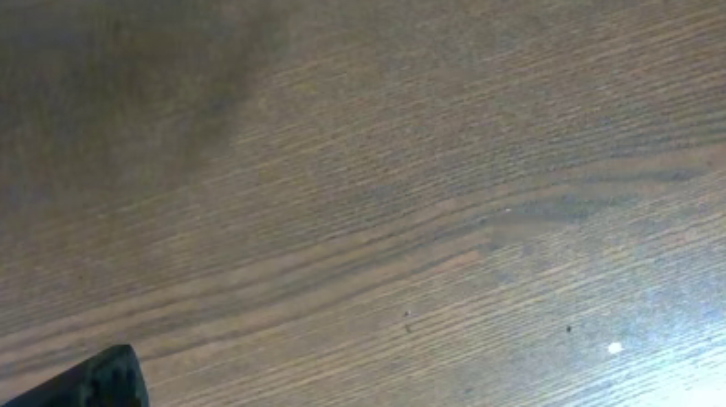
Input: Next, the distance between the point at [112, 197] and the point at [98, 226]. (Unit: cm) Leave out the unit.
Output: 1.4
Input: Length of the straight line joining the point at [521, 33] and the point at [87, 395] (cm)? Leave out the unit.
Output: 23.5
Input: I want to know how far the point at [156, 341] is from the camera. (Unit: cm) Leave out the unit.
Output: 26.8
Input: Depth of the point at [521, 33] minus depth of the point at [87, 395] (cm)? Leave out the unit.
Output: 18.2
Input: How far from the camera would you say the point at [380, 21] is (cm)? Leave out the unit.
Output: 26.8
Input: So is the point at [149, 136] further from the camera than 10 centimetres, would you say?
Output: yes
